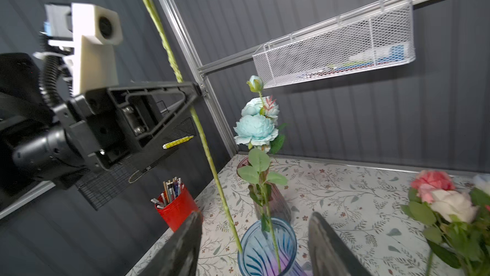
The vase at (258,261) lies roughly 281 millimeters from the fingertips.
